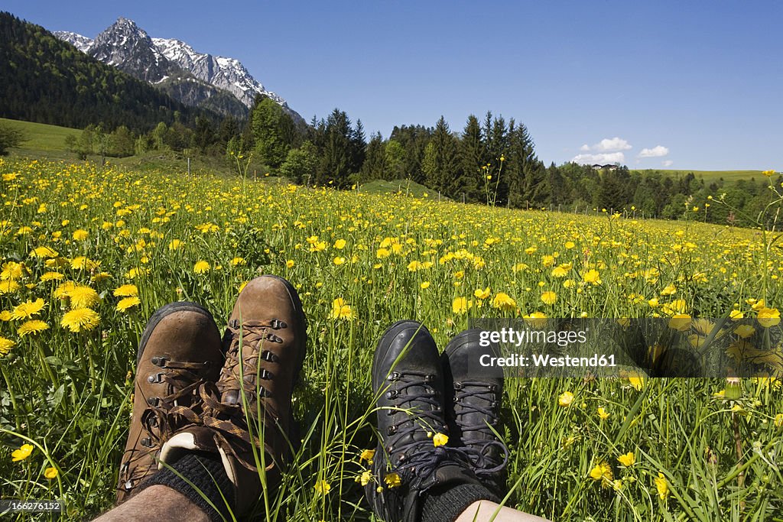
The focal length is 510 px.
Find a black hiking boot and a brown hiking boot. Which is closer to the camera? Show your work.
Black hiking boot: at (476, 405), depth ≈ 66.9 cm
Brown hiking boot: at (252, 390), depth ≈ 60.7 cm
Depths: 60.7 < 66.9
Closer: brown hiking boot
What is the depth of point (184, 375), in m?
0.64
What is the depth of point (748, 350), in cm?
56.8
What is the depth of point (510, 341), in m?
0.75
